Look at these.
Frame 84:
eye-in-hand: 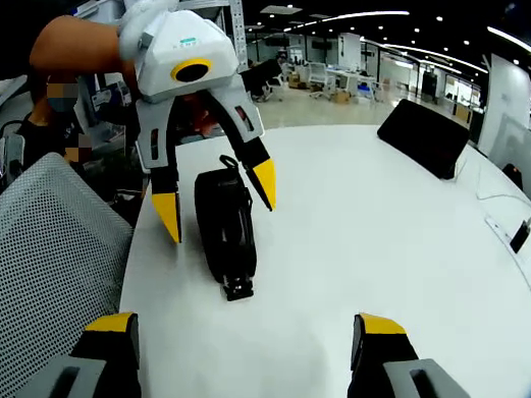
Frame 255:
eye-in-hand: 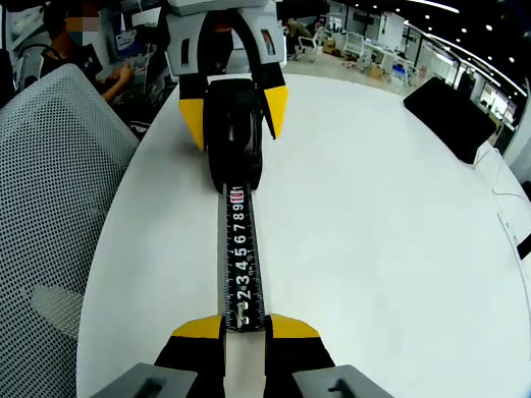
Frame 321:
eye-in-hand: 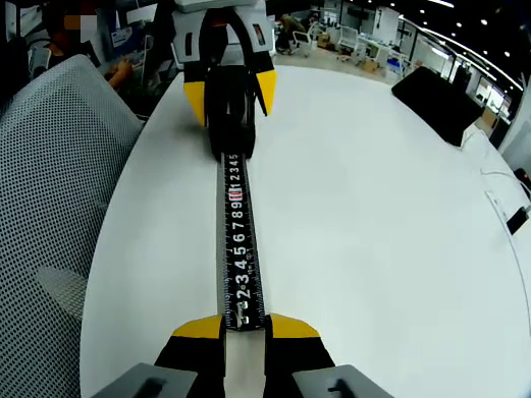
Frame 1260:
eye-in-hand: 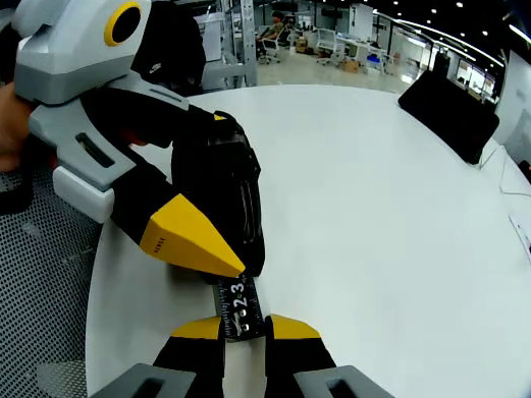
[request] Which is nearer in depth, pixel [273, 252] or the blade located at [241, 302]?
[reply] The blade located at [241, 302].
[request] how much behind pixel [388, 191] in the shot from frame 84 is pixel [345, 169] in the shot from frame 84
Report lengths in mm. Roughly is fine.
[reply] Around 58 mm.
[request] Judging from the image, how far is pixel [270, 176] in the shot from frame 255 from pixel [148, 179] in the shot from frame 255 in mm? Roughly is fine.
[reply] Around 126 mm.
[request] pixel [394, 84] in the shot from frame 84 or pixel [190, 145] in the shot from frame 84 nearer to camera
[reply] Pixel [190, 145] in the shot from frame 84.
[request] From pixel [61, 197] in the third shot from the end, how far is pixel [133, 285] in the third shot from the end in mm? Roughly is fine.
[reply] Around 127 mm.
